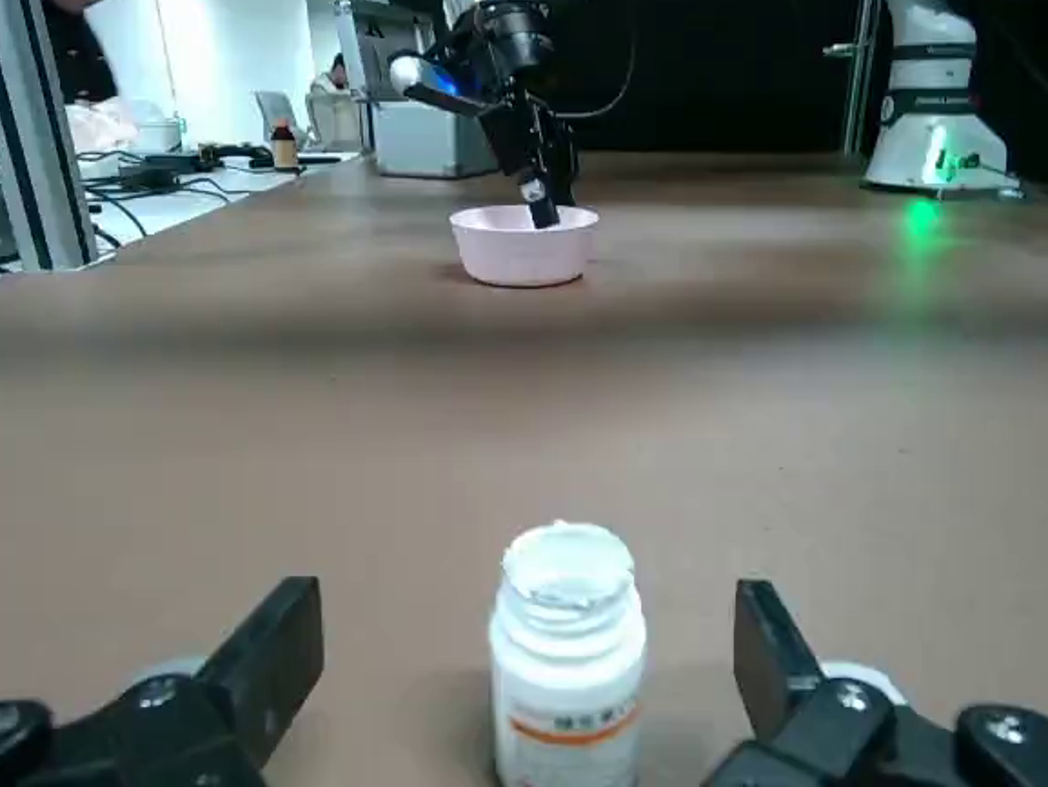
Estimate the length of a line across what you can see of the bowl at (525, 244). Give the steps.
True span ≈ 10.5 cm
Edge pixels: (456, 246), (591, 246)
Apparent span = 591 − 456 = 135 px
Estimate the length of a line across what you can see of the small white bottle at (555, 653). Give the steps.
True span ≈ 3.2 cm
Edge pixels: (491, 653), (645, 653)
Apparent span = 645 − 491 = 154 px
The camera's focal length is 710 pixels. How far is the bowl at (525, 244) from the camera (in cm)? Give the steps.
Distance = focal length × true span / apparent span = 710 × 10.5 / 135 = 55.2 cm
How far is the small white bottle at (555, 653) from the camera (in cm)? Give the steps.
Distance = focal length × true span / apparent span = 710 × 3.2 / 154 = 14.8 cm
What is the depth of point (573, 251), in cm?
54.4
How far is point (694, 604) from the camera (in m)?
0.21
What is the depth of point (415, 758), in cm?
16.4
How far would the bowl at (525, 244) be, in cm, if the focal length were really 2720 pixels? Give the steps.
Distance = focal length × true span / apparent span = 2720 × 10.5 / 135 = 211.6 cm
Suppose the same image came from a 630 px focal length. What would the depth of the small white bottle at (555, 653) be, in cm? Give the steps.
Distance = focal length × true span / apparent span = 630 × 3.2 / 154 = 13.1 cm
